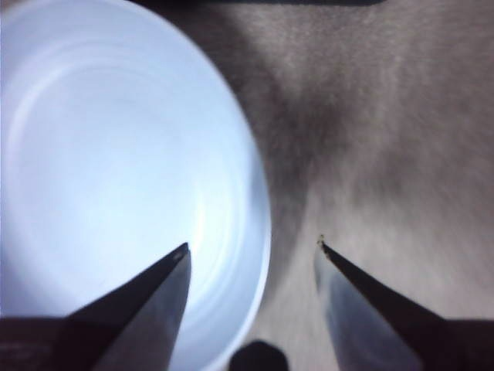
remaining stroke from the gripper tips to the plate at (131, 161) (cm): 6.7
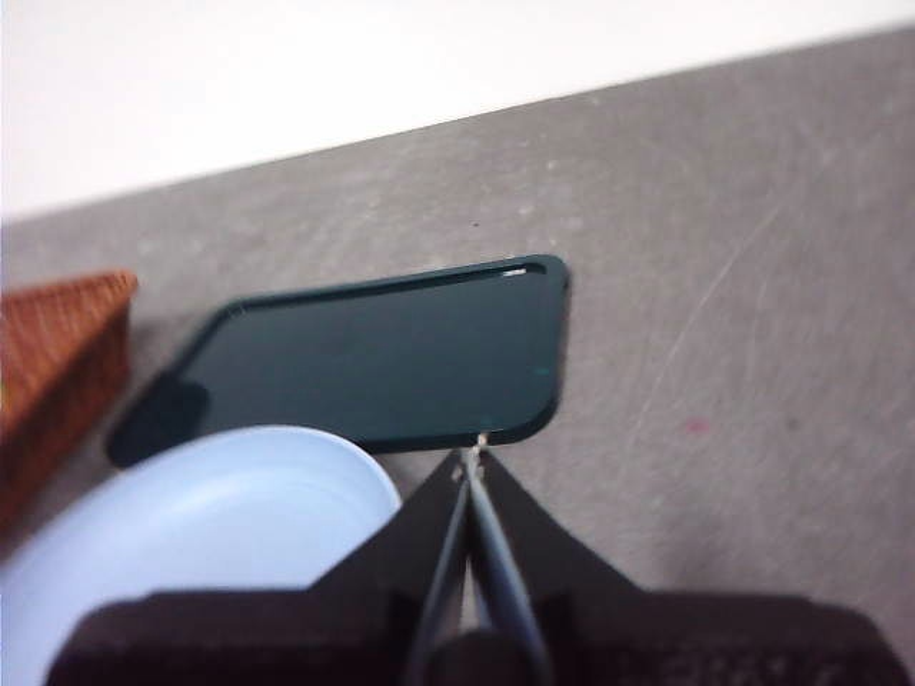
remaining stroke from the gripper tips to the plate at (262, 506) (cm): 15.0
